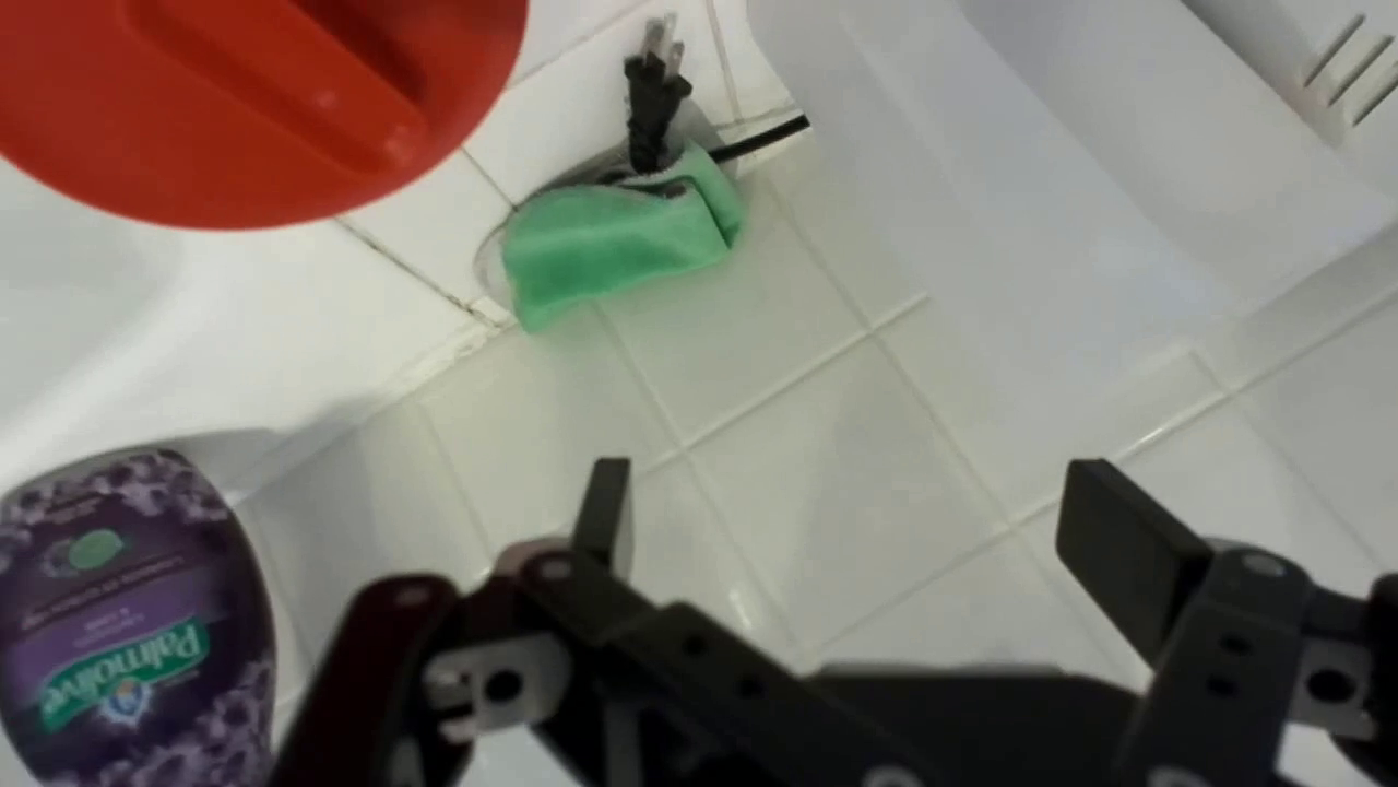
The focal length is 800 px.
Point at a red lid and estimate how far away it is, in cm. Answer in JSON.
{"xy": [205, 113], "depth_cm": 18.6}
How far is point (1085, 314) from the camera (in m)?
0.219
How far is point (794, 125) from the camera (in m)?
0.389
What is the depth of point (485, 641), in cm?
11.0
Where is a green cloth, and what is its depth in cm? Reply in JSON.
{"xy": [599, 238], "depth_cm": 35.6}
